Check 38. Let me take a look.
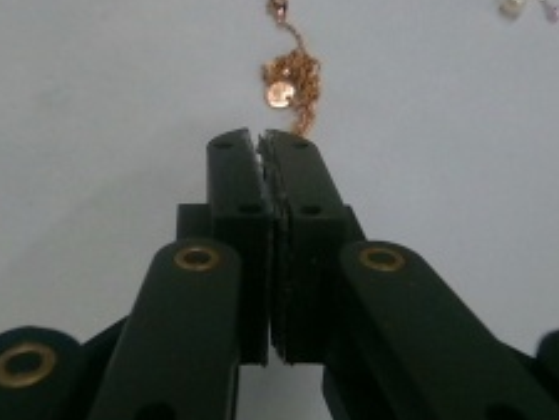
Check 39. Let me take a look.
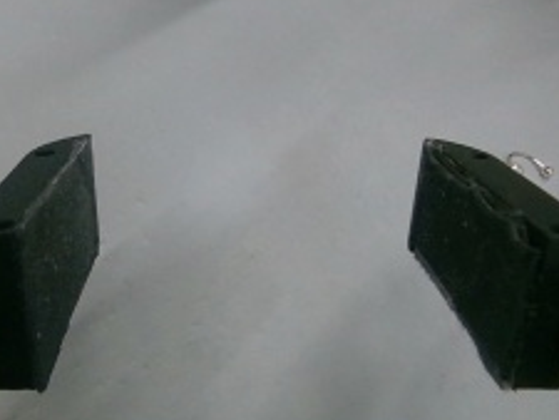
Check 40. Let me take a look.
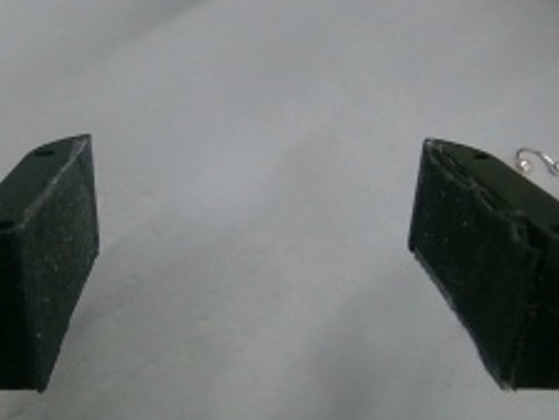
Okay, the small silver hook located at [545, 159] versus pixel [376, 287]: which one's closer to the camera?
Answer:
Pixel [376, 287].
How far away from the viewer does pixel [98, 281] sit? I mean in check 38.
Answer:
Approximately 11.4cm.
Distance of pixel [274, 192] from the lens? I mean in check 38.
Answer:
Approximately 9.3cm.
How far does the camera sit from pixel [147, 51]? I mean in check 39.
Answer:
Approximately 15.1cm.
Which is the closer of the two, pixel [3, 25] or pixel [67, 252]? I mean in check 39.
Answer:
Pixel [67, 252].
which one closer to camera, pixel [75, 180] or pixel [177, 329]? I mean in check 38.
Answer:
Pixel [177, 329].
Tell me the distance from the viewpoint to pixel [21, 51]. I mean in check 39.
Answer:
Approximately 14.1cm.
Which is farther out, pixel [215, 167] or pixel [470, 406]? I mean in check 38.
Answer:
Pixel [215, 167].
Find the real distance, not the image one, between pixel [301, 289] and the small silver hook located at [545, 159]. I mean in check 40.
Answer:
Approximately 8.6cm.
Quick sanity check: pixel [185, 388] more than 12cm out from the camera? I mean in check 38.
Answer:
No.
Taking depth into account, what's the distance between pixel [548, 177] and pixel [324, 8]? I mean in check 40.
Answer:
Approximately 8.3cm.
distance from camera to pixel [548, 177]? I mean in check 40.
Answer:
Approximately 16.1cm.
